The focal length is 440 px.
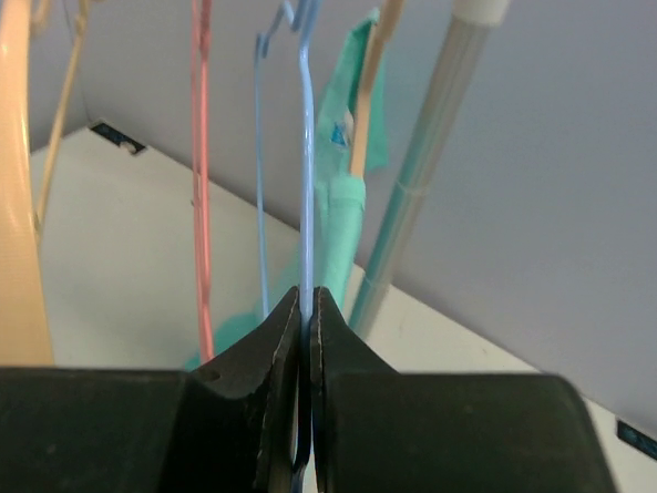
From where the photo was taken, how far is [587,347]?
58.9 cm

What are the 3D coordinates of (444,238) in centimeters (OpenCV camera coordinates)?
(15.9, -1.1, 59.4)

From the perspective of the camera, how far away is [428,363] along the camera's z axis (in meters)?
0.609

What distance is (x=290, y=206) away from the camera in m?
0.704

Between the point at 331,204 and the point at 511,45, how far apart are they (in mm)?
321

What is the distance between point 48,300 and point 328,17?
1.587 ft

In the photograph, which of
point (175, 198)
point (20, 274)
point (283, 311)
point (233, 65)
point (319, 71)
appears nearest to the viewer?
point (283, 311)

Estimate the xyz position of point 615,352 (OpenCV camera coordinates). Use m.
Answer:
(0.382, 0.142, 0.572)

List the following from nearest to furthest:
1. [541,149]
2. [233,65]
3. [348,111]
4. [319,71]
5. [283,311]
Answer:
[283,311] < [348,111] < [541,149] < [319,71] < [233,65]

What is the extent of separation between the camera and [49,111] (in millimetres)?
720

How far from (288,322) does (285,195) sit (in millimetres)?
602

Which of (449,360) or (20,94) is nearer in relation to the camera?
(20,94)

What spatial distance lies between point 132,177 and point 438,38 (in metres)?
0.519

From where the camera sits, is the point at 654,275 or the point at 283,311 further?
the point at 654,275

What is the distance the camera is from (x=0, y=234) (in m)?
0.180

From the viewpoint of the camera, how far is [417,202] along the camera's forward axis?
0.928ft

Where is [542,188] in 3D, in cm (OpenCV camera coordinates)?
(24.1, -6.5, 48.8)

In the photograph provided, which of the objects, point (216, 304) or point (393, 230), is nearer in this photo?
point (393, 230)

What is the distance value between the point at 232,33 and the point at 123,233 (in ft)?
1.047

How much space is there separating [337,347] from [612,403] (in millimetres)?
708

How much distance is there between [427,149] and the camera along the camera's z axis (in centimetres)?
25.3

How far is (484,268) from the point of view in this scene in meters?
0.592

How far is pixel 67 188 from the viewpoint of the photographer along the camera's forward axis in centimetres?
66.2
